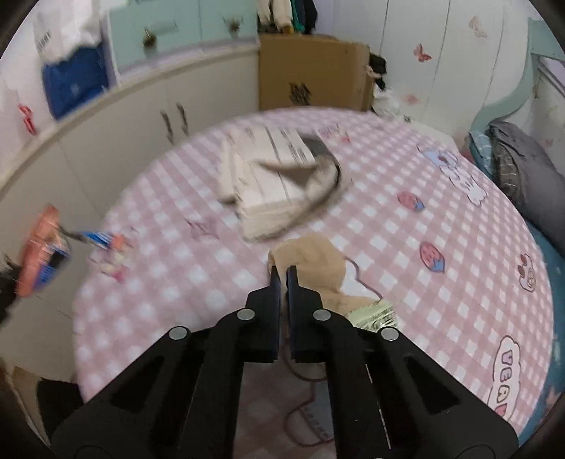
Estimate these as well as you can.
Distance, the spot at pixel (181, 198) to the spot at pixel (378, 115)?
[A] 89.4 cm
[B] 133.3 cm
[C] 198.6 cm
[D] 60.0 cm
B
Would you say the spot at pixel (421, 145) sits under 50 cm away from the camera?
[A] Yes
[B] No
A
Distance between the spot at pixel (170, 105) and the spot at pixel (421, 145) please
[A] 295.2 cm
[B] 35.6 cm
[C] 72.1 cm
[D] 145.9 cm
C
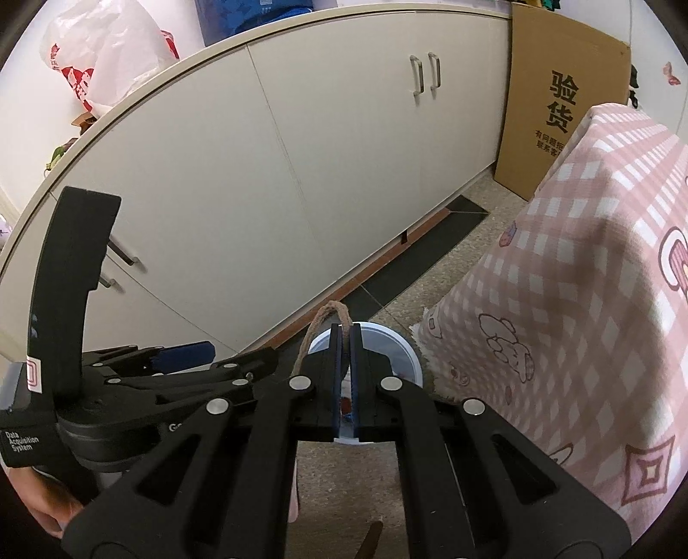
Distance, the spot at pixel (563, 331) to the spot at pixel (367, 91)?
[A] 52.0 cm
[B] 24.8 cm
A
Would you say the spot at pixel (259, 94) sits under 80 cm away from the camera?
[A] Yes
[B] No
A
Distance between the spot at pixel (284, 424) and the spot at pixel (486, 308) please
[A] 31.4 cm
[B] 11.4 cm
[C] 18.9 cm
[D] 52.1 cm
C
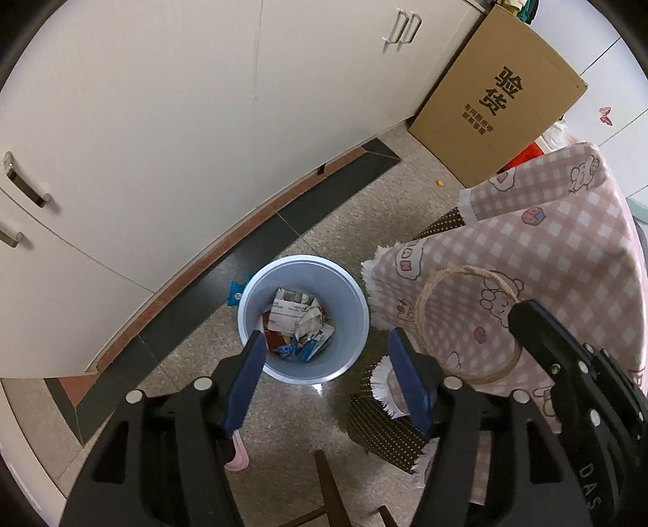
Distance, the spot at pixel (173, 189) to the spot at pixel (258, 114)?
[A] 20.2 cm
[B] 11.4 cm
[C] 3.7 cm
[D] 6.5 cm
A
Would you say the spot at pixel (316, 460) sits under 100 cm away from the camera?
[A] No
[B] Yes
B
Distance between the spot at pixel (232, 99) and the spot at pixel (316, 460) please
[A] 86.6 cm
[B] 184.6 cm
A
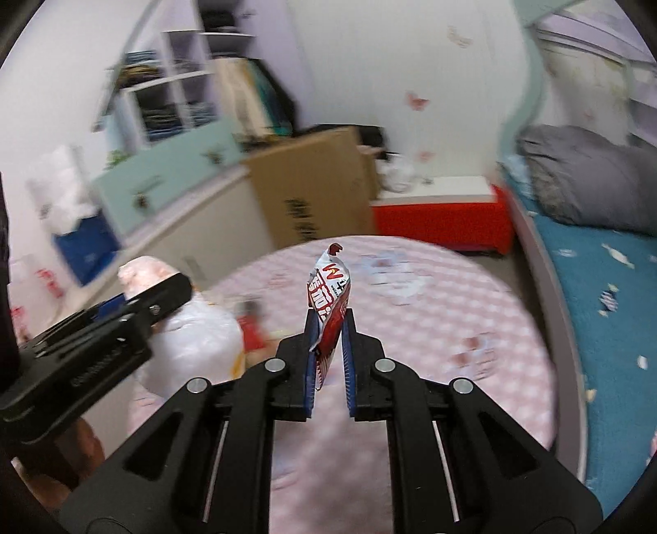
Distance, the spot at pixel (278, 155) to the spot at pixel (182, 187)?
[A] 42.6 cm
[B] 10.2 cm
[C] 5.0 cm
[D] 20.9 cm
A
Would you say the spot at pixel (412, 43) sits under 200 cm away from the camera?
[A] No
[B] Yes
B
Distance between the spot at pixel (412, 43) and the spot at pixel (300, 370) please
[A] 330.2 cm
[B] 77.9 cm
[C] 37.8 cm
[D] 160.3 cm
D
